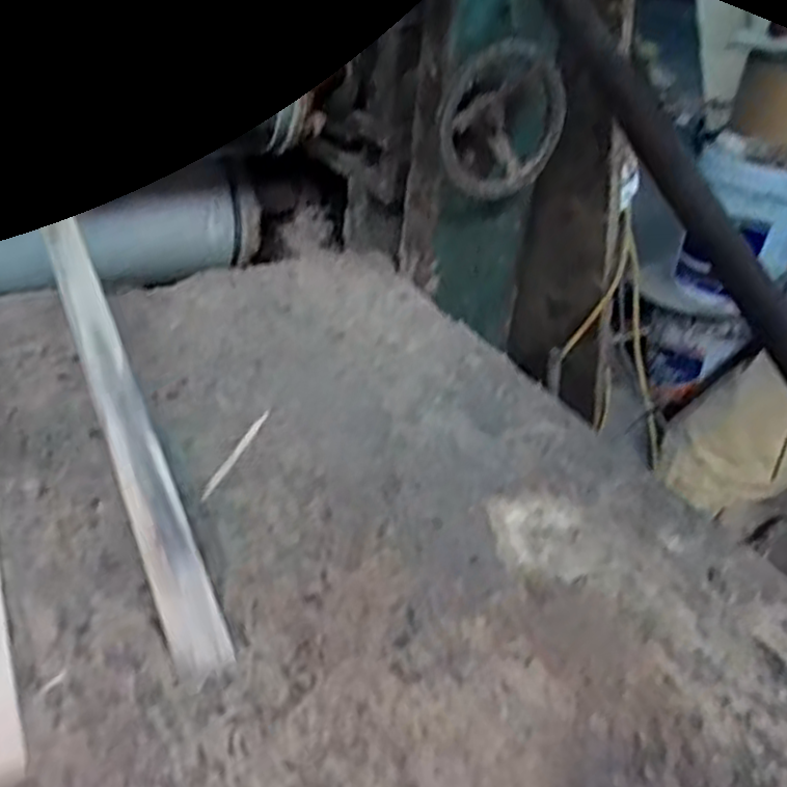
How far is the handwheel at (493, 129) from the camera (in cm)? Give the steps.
Endpoints: (504, 38), (504, 198)
Physical size ≈ 17.6 cm
Size in pixels = 198 − 38 = 160 px
Focal length ≈ 790 px
Depth = focal length × physical size / size in pixels = 790 × 17.6 / 160 = 86.9 cm
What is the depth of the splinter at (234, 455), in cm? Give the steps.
Endpoints: (269, 410), (200, 500)
Physical size ≈ 9.9 cm
Size in pixels = √((269 − 200)² + (500 − 410)²) = 113 px
Depth = focal length × physical size / size in pixels = 790 × 9.9 / 113 = 69.2 cm
